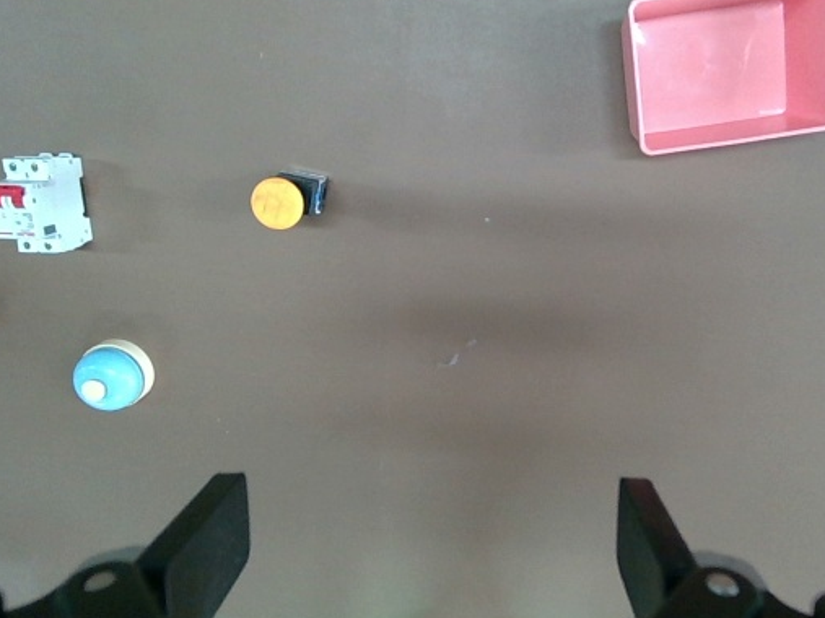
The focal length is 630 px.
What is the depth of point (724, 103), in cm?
51.1
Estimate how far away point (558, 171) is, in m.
0.531
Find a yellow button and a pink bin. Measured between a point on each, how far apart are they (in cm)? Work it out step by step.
Yellow button: pixel (279, 205), depth ≈ 46.2 cm
Pink bin: pixel (731, 62), depth ≈ 50.3 cm
Difference in the image plane ≈ 36.9 cm
Depth difference = 50.3 - 46.2 = 4.1 cm
Distance = √(difference in the image plane² + depth difference²) = √(36.9² + 4.1²) = 37.1 cm
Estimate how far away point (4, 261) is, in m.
0.559
